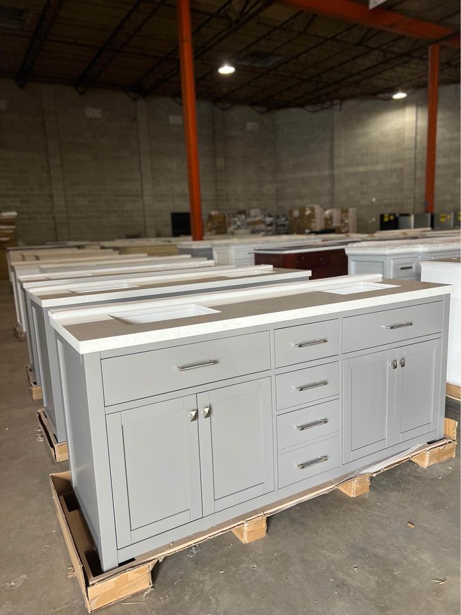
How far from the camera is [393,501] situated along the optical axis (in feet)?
7.66

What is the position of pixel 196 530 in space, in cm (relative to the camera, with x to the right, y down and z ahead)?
(-15, 96, 189)

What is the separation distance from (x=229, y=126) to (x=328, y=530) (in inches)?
681

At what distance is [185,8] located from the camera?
871cm

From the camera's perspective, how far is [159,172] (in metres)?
15.9

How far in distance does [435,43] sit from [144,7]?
7567 millimetres

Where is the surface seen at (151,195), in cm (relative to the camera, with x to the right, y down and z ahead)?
(-284, -403, 1579)

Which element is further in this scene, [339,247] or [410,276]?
[339,247]

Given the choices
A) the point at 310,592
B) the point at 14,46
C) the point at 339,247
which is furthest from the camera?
the point at 14,46

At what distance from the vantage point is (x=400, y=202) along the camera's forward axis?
16469mm

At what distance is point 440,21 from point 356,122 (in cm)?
560

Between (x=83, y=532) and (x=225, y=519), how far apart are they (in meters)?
0.64

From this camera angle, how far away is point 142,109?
15.4 m

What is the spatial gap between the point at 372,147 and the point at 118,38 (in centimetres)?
989

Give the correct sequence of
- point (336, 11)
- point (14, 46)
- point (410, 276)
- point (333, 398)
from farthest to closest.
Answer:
point (14, 46) → point (336, 11) → point (410, 276) → point (333, 398)

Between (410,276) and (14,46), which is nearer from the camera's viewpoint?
(410,276)

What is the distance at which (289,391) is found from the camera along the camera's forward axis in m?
2.09

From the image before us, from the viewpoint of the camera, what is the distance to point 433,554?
6.45ft

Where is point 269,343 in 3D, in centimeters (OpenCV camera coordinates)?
(18, 16, 202)

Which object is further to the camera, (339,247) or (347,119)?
(347,119)

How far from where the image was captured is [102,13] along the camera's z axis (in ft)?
33.4

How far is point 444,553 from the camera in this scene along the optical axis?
1971 mm

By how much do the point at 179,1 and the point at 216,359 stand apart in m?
9.29
